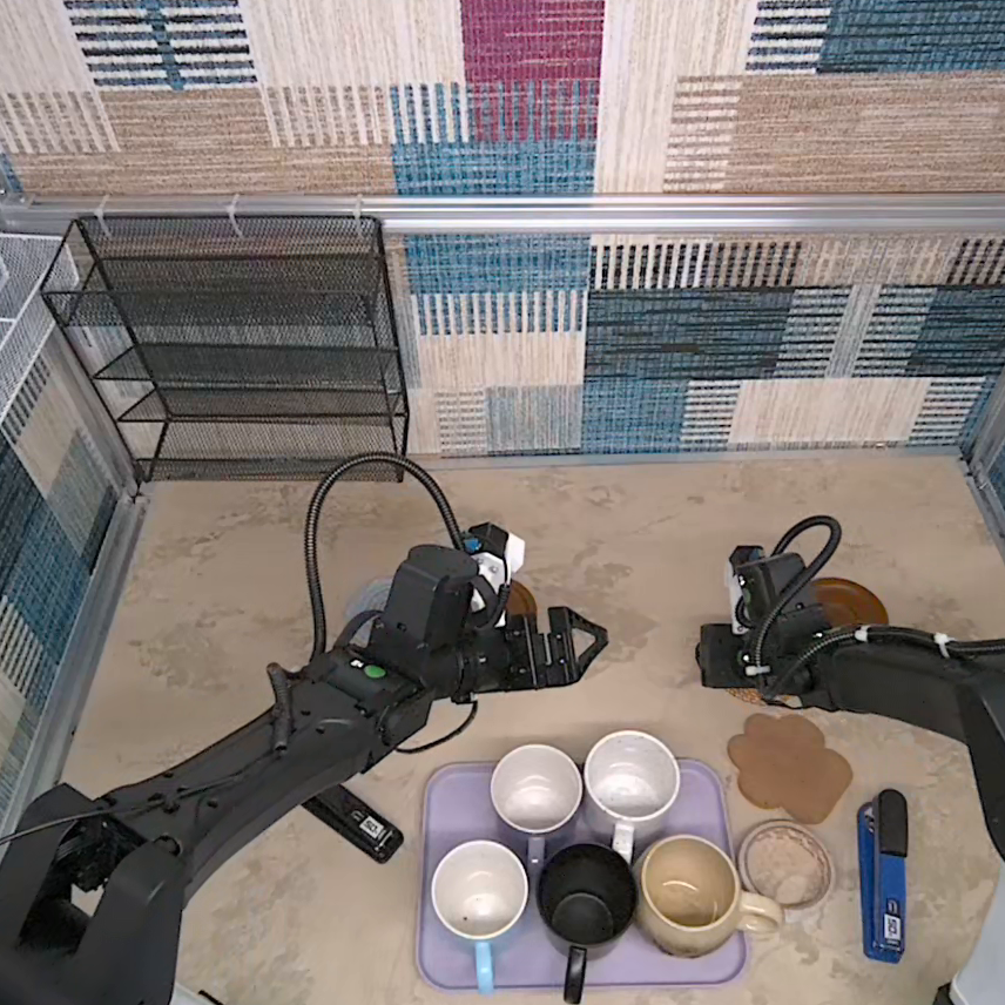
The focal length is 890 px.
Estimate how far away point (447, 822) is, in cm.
90.7
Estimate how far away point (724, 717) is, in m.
0.98
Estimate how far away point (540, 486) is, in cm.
119.6
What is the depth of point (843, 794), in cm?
93.0
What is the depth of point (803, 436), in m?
1.25
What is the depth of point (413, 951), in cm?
82.1
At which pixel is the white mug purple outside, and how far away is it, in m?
(537, 790), 0.900 m
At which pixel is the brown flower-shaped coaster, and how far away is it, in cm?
(784, 763), 93.4 cm
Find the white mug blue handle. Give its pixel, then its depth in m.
(479, 889), 0.849 m
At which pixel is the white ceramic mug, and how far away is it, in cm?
(633, 780), 91.1 cm
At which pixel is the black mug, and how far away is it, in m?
(586, 895), 0.845 m
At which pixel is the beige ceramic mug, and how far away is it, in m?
(690, 902), 0.845 m
